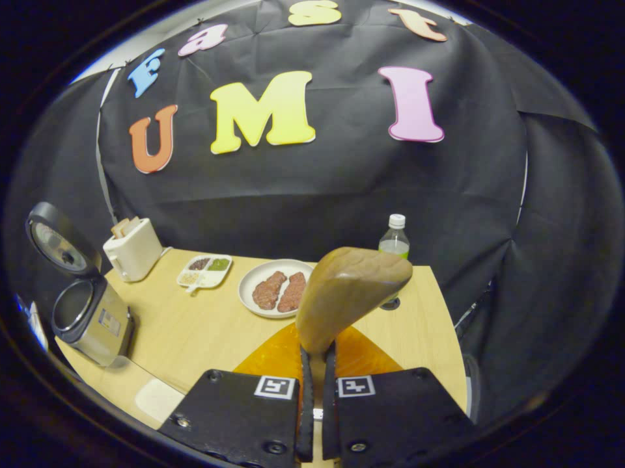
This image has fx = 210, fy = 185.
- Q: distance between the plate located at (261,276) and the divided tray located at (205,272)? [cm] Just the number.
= 18.4
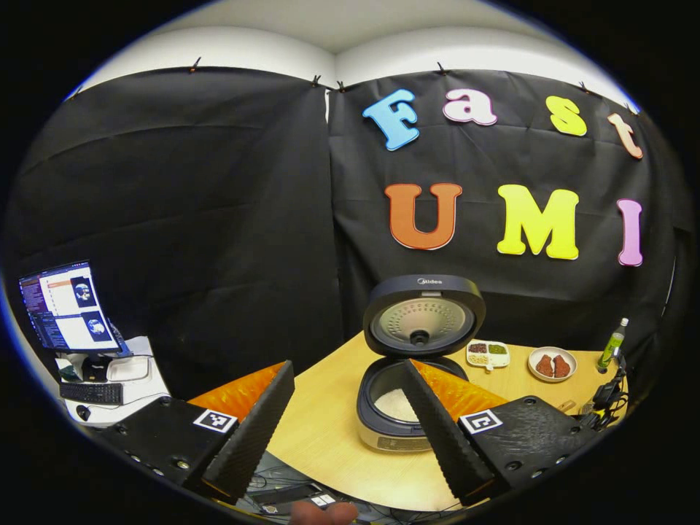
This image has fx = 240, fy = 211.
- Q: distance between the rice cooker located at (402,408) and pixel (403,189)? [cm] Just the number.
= 87.5
